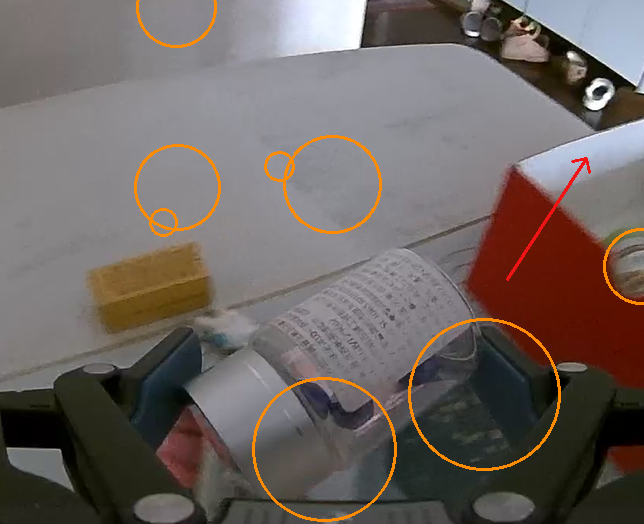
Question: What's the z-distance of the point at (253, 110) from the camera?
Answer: 52.3 cm.

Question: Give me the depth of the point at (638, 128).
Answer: 38.9 cm.

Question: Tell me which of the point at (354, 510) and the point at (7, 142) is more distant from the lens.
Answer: The point at (7, 142).

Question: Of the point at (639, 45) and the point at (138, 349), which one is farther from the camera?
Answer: The point at (639, 45).

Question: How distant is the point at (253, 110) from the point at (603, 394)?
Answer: 47.7 cm.

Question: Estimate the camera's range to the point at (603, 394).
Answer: 8.8 cm.

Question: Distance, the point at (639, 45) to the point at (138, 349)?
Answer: 215.1 cm.

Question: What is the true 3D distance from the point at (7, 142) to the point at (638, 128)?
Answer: 52.8 cm.

